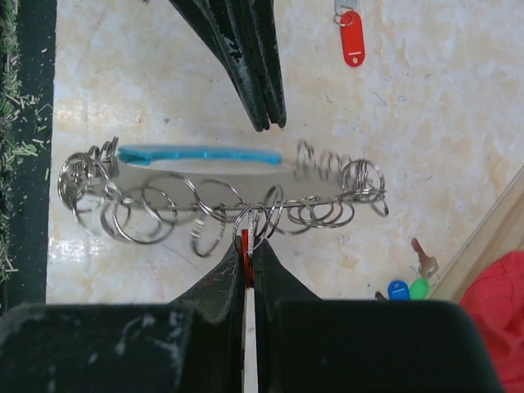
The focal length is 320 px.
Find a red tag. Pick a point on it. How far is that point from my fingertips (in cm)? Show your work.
Where the fingertips would meet: at (253, 242), depth: about 14.9 cm
Red tag: at (352, 33), depth: about 29.6 cm
Forward = object depth - fingertip depth = 29.6 - 14.9 = 14.7 cm
Right of the fingertips: about 8.8 cm
Down from the fingertips: about -17.4 cm
Distance = sqrt(forward^2 + right^2 + down^2) = sqrt(14.7^2 + 8.8^2 + (-17.4)^2) = 24.4 cm
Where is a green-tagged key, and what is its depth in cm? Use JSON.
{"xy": [419, 290], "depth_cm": 35.6}
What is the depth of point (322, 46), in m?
0.294
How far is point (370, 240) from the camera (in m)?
0.335
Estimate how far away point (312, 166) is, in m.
0.307
